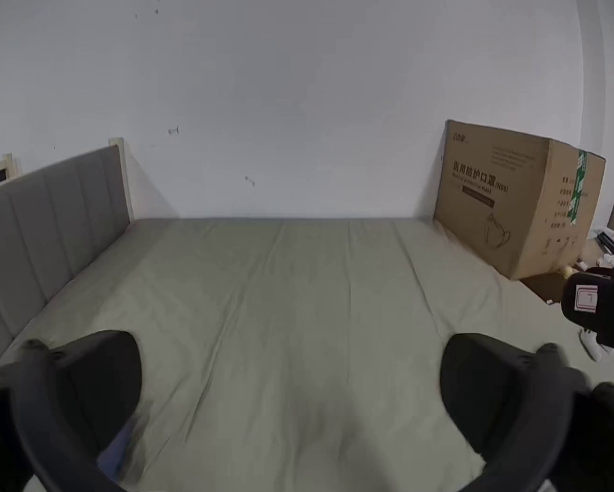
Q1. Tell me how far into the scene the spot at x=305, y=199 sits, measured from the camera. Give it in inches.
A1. approx. 45.9 in

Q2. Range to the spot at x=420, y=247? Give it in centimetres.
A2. approx. 98.0 cm

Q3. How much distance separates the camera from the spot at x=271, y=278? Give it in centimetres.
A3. approx. 76.8 cm

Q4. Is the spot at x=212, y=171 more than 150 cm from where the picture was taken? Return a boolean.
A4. false

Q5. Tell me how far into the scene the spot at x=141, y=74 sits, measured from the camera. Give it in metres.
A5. approx. 0.813 m

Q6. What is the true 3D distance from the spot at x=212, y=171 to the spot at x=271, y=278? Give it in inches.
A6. approx. 23.1 in

